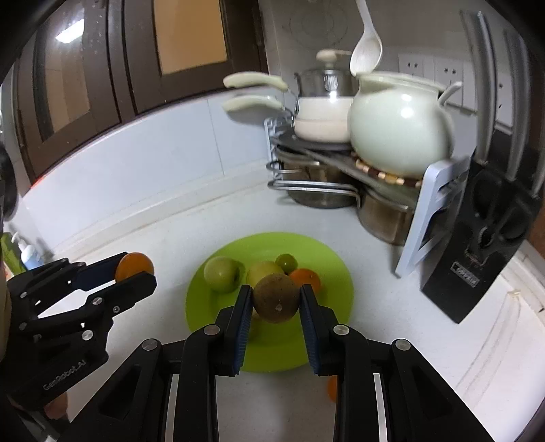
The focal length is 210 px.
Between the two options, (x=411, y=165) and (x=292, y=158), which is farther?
(x=292, y=158)

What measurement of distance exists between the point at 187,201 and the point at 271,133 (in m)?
0.26

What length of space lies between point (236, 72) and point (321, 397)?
65.1cm

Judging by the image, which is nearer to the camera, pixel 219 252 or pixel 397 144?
pixel 397 144

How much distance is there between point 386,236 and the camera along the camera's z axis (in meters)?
0.32

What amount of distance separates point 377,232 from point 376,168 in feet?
0.41

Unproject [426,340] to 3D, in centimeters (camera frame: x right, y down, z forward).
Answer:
(18.5, 13.1, 18.2)

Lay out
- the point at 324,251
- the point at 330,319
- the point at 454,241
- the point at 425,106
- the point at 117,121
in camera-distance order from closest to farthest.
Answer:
the point at 330,319
the point at 425,106
the point at 454,241
the point at 324,251
the point at 117,121

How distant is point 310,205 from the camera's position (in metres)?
0.42

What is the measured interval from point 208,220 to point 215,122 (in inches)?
8.94

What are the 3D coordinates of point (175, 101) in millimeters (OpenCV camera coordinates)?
(-244, -321, 393)

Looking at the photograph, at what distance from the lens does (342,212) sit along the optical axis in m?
0.41

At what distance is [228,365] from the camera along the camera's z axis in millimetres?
63

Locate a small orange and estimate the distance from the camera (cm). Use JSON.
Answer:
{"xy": [308, 277], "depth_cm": 24.1}

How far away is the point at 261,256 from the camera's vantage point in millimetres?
325

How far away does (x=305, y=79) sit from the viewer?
1.017 ft

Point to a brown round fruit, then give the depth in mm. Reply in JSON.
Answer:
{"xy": [276, 298], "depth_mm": 106}

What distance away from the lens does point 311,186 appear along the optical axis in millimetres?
365

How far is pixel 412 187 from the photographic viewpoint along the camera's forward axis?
0.696 feet
